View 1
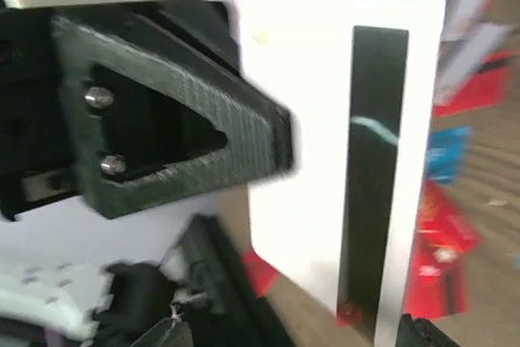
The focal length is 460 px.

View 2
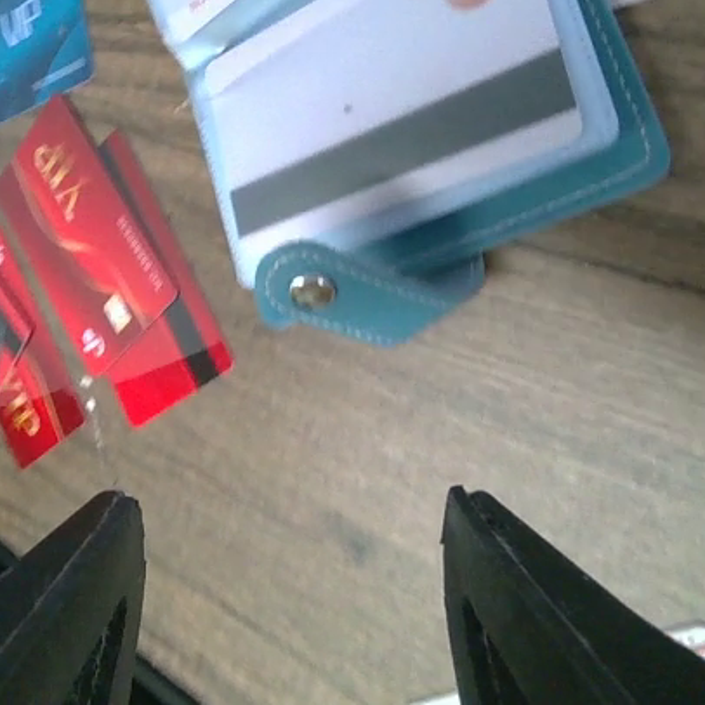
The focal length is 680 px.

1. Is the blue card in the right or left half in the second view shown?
Left
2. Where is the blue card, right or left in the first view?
Right
